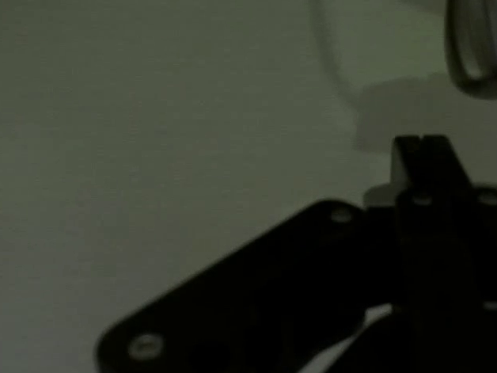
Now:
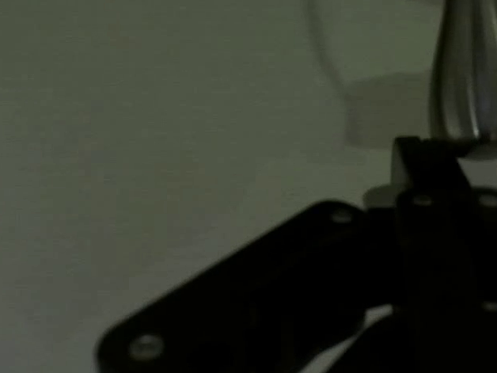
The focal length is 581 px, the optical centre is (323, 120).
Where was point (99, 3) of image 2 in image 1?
[126, 29]
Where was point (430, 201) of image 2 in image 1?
on the gripper
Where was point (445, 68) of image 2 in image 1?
[458, 14]
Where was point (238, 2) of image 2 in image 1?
[257, 10]
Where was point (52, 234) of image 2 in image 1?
[103, 255]
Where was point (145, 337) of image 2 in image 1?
on the gripper
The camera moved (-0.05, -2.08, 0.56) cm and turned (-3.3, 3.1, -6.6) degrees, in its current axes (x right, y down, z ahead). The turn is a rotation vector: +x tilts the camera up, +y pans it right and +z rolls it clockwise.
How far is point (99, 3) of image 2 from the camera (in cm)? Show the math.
Same point in image 1: (126, 29)
Lens distortion: small
Without the rotation = (126, 29) rotated by (3.3, -3.1, 6.6) degrees = (102, -32)
Disparity in y = -32 - 3 = -35 px
Pixels from centre = -32 - 120 = -152 px
Depth = (focal length * move down - pixels from centre * move ahead) / disparity = (581 * (-2.08) - (-152) * 0.56) / (-35) = (-1208.48 - (-85.12)) / (-35) = -1123.36 / (-35) = 32.1 cm
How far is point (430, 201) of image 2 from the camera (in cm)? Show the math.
Same point in image 1: it moves with the camera, so can't triangulate
Estimated depth: about 12.9 cm
